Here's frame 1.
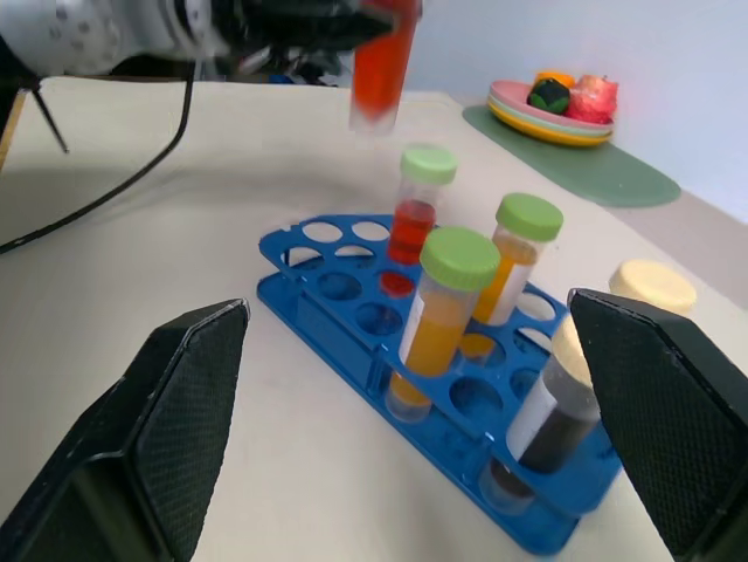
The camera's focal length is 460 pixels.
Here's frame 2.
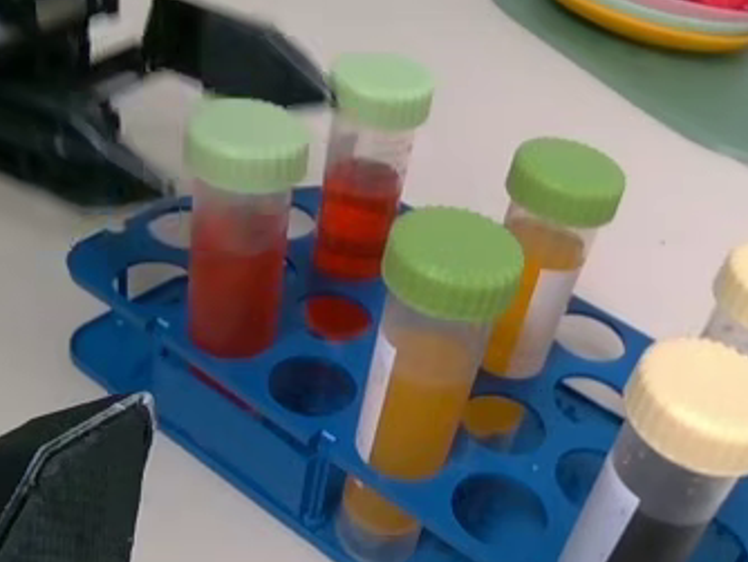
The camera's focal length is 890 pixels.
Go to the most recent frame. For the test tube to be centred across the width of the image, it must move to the right.
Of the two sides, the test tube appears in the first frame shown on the right.
